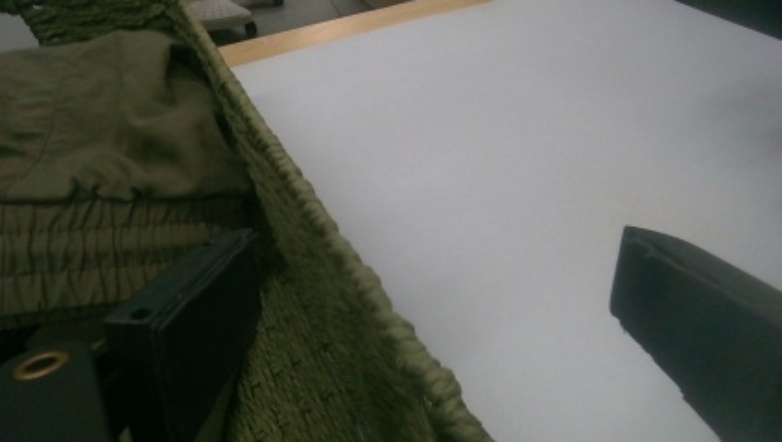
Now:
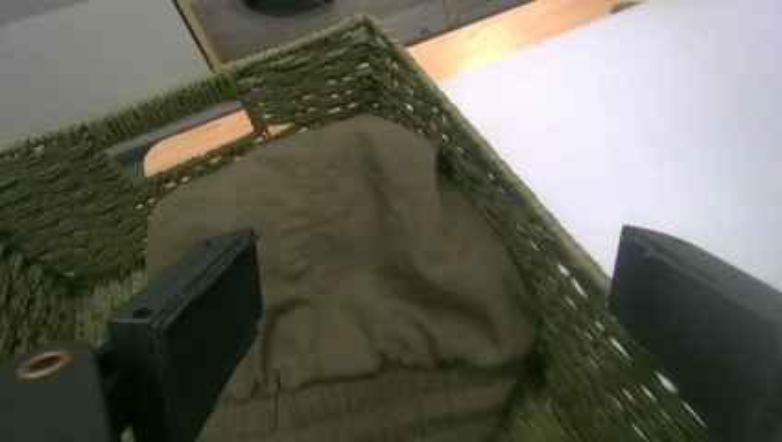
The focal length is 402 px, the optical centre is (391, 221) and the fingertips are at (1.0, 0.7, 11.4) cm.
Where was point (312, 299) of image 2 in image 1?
[35, 155]
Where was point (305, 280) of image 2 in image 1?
[33, 143]
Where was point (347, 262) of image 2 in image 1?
[89, 137]
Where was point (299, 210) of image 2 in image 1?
[46, 91]
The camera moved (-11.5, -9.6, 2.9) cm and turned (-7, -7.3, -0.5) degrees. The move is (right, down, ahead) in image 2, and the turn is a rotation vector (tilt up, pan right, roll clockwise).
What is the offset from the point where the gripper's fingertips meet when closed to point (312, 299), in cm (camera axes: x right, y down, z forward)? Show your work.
In image 1: (35, 155)
Lens distortion: small
Corrected for the turn = (35, 155) rotated by (7, 7.3, 0.5) degrees = (110, 109)
Shift in x = 110 - 312 = -202 px
Pixels from centre = 110 - 391 = -281 px
Depth = (focal length * move right - pixels from centre * move ahead) / shift = (402 * (-11.5) - (-281) * 2.9) / (-202) = (-4623 - (-814.9)) / (-202) = -3808.1 / (-202) = 18.9 cm
Right of the camera = (x - centre x) * depth / focal length = (312 - 391) * 18.9 / 402 = -3.7 cm
Down from the camera = (y - centre y) * depth / focal length = (299 - 221) * 18.9 / 402 = 3.7 cm
Offset = (right, down, depth) - fingertips = (-3.7, 3.7, 18.9) - (1.0, 0.7, 11.4) = (-4.7, 3.0, 7.5) cm
Between the fingers? no
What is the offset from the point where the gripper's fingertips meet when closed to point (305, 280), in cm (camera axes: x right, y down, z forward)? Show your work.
In image 1: (33, 143)
Lens distortion: small
Corrected for the turn = (33, 143) rotated by (7, 7.3, 0.5) degrees = (108, 98)
Shift in x = 108 - 305 = -197 px
Pixels from centre = 108 - 391 = -283 px
Depth = (focal length * move right - pixels from centre * move ahead) / shift = (402 * (-11.5) - (-283) * 2.9) / (-197) = (-4623 - (-820.7)) / (-197) = -3802.3 / (-197) = 19.3 cm
Right of the camera = (x - centre x) * depth / focal length = (305 - 391) * 19.3 / 402 = -4.1 cm
Down from the camera = (y - centre y) * depth / focal length = (280 - 221) * 19.3 / 402 = 2.8 cm
Offset = (right, down, depth) - fingertips = (-4.1, 2.8, 19.3) - (1.0, 0.7, 11.4) = (-5.1, 2.1, 7.9) cm
Between the fingers? no
